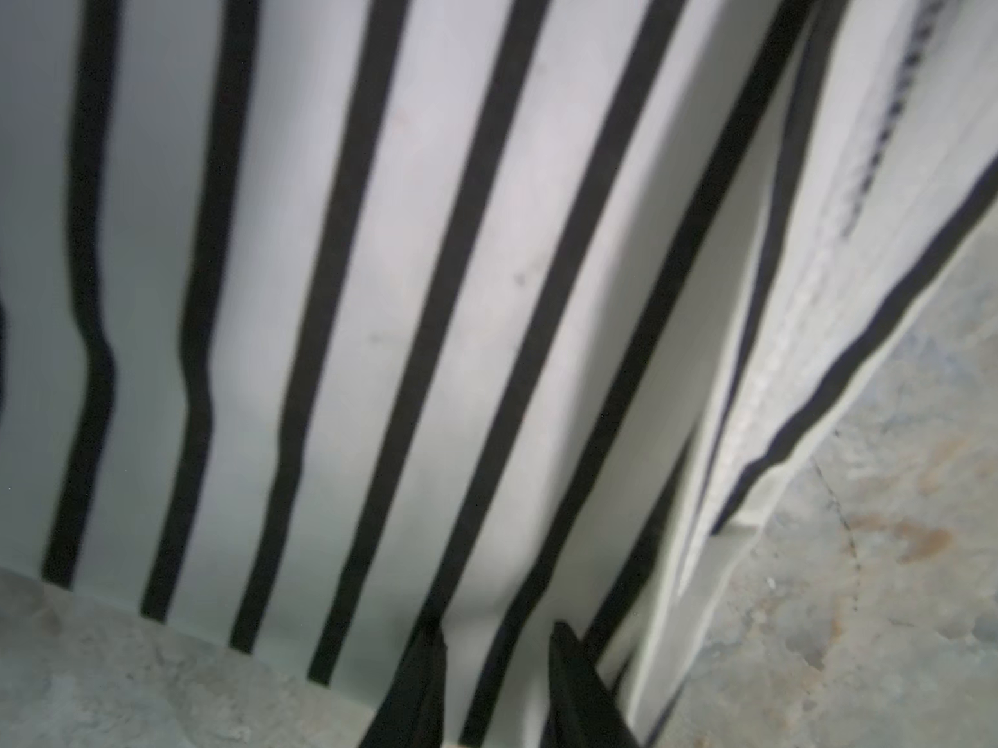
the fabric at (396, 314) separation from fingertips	3 inches
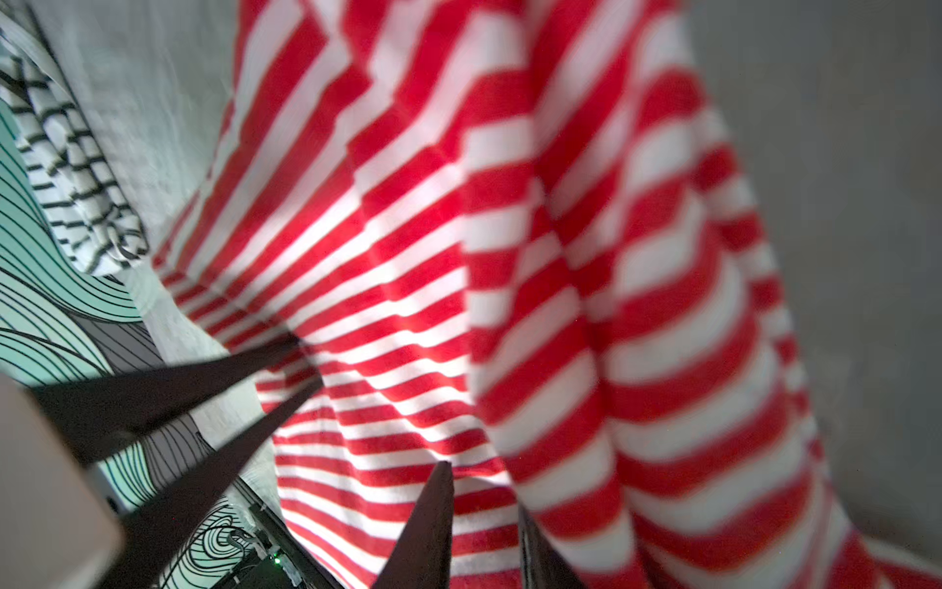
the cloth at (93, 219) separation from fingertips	14 inches
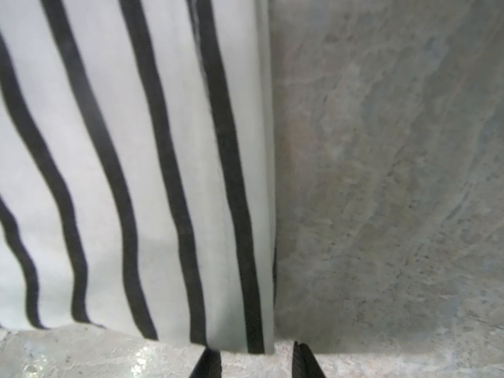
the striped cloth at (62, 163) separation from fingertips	3 inches
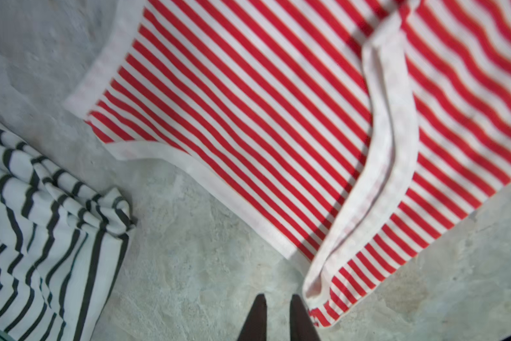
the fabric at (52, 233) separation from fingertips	8 inches
